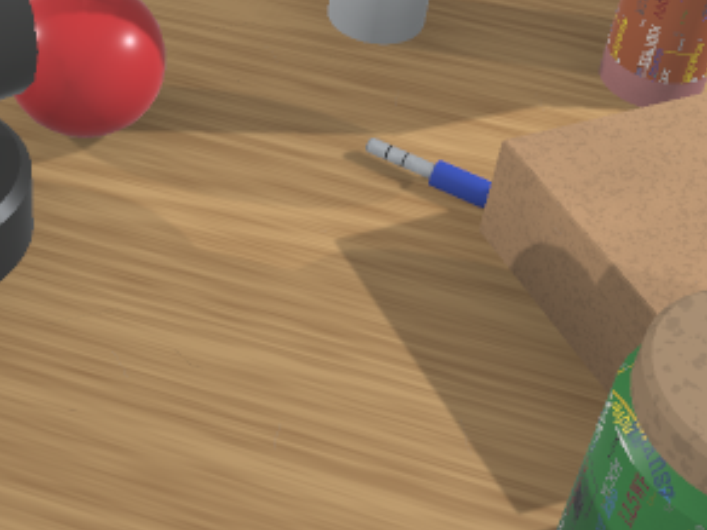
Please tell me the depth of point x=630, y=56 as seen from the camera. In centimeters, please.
It's 60.0 cm away.
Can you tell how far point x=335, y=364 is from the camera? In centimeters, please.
That's 48.2 cm.
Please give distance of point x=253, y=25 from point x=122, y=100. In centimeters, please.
About 11.8 cm.
